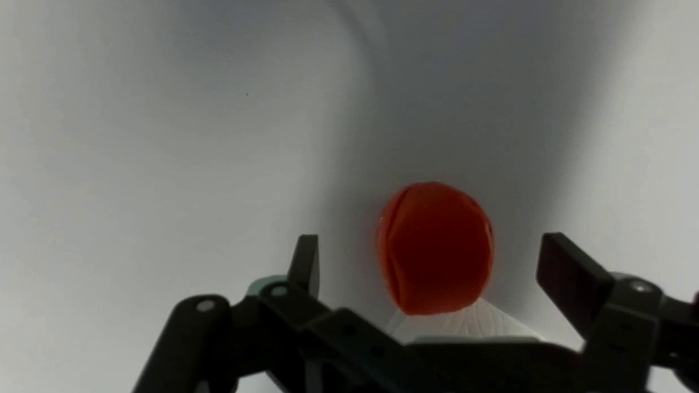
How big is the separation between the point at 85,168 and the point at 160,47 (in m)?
0.07

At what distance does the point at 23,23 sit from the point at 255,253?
153mm

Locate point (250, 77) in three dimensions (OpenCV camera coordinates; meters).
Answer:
(-0.048, -0.058, 0.201)

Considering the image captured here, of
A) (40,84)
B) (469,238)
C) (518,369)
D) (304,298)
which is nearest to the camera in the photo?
(518,369)

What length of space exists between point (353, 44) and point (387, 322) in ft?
0.46

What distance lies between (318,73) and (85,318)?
0.546ft

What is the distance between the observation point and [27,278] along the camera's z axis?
203 millimetres

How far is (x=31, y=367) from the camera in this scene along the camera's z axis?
0.674ft

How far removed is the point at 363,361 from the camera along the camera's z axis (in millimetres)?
81

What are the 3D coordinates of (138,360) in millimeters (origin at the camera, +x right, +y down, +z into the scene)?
(-105, 82, 207)

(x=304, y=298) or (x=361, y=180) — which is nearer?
(x=304, y=298)

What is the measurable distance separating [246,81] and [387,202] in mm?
90

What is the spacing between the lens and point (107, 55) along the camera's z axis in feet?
0.65

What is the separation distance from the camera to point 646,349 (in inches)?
3.28

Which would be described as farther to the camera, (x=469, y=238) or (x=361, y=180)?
(x=361, y=180)

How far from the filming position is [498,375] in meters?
0.09

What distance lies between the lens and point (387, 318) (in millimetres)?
210

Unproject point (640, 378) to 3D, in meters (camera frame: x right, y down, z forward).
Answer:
(0.052, 0.033, 0.074)

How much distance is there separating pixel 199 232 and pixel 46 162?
80 millimetres

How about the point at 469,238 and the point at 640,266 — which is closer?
the point at 469,238

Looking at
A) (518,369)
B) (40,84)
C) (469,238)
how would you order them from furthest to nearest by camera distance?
(40,84) → (469,238) → (518,369)

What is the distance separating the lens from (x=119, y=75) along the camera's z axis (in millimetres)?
199

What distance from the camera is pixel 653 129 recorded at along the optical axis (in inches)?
8.21
